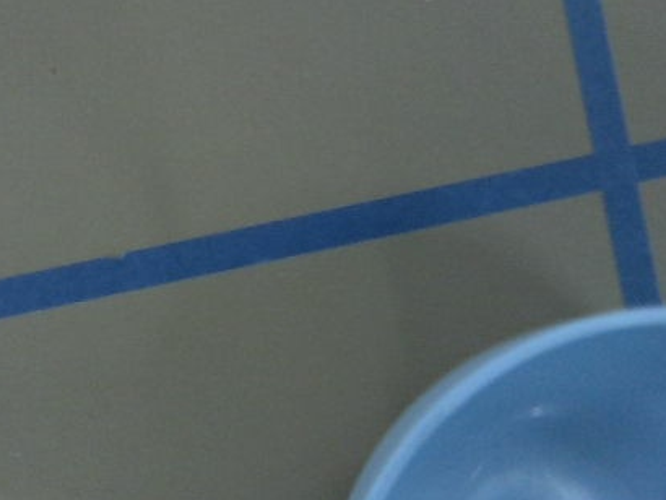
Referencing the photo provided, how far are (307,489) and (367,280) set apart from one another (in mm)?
56

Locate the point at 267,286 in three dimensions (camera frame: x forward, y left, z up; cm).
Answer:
(19.5, 1.7, -0.9)

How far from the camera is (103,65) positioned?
0.19 meters

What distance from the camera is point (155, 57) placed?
192 millimetres

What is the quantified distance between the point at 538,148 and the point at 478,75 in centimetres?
2.5

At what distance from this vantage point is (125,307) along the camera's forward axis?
0.629ft

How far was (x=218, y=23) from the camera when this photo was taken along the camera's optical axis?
194 mm

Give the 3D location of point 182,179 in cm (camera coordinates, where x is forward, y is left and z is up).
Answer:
(19.3, 3.9, 1.8)

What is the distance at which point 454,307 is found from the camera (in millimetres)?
201

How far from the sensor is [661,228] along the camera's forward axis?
20.7cm

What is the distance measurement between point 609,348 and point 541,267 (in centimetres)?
2.9

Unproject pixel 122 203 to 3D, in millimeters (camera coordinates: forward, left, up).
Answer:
(191, 54, 12)

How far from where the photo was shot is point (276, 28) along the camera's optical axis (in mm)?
196

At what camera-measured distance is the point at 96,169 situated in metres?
0.19

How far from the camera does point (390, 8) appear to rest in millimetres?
199

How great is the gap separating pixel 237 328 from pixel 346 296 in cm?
3.0

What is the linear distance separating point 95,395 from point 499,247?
0.11 meters

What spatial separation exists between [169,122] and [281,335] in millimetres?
63
